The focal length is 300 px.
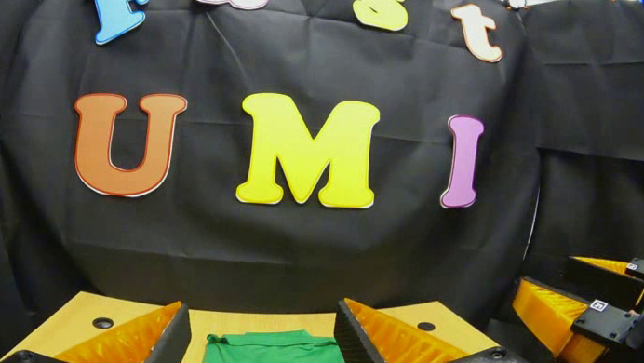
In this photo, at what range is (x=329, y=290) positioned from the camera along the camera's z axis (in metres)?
0.757

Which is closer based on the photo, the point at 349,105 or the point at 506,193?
the point at 349,105

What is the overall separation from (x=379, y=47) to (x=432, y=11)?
0.983 ft

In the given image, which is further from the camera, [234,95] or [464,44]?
[464,44]

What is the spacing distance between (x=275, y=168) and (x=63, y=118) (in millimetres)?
601

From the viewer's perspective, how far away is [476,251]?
0.860 m

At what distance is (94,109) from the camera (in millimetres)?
580

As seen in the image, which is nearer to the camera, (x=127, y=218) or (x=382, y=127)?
(x=127, y=218)

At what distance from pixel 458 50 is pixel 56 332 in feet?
4.521

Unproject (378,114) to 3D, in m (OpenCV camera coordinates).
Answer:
(0.155, -0.200, 0.772)

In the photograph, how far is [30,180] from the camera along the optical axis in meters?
0.505

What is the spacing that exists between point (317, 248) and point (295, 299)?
171 millimetres

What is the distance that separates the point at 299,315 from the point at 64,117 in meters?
0.886

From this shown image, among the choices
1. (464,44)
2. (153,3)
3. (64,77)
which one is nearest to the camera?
(64,77)

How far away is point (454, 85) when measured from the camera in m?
0.794

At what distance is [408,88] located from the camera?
2.599 feet

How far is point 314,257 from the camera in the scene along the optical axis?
0.735 m

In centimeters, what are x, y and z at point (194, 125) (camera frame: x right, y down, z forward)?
(-30.1, -15.7, 65.7)

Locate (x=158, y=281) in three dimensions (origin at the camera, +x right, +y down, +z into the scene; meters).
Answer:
(-0.407, 0.295, 0.637)

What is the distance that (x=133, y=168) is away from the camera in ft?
2.036

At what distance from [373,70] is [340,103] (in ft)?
0.538

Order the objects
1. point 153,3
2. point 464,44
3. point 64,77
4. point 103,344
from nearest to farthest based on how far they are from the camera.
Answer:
point 103,344 → point 64,77 → point 153,3 → point 464,44

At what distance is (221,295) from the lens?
682 mm
